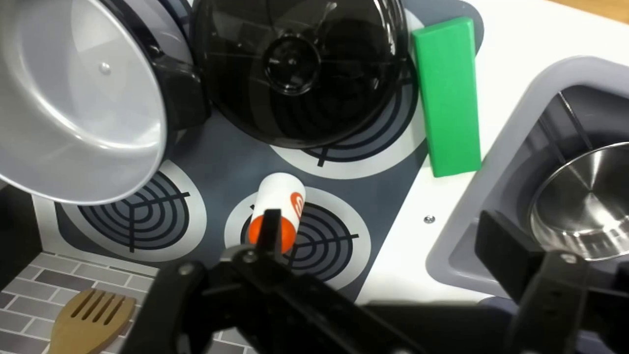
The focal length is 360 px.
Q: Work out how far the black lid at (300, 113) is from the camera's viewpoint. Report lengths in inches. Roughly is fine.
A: 9 in
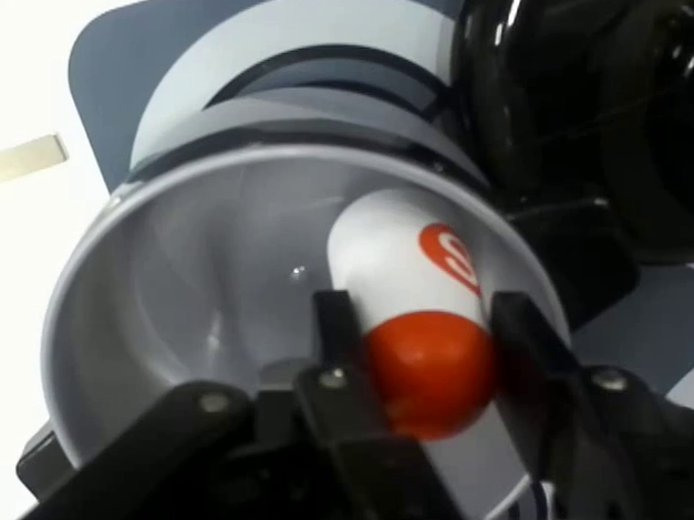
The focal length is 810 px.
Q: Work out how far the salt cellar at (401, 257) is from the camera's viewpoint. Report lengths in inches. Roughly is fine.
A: 7 in
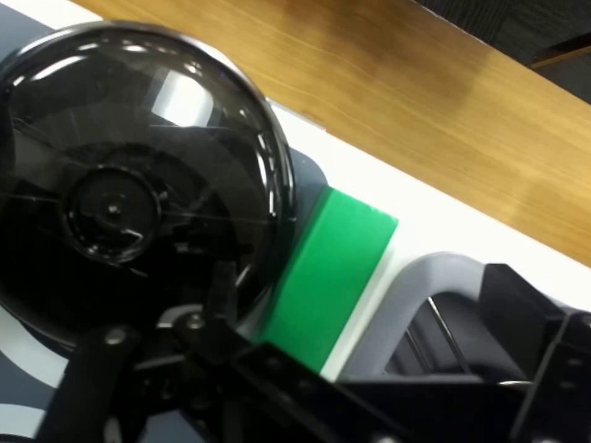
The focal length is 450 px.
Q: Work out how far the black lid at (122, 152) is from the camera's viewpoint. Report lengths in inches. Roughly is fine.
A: 6 in
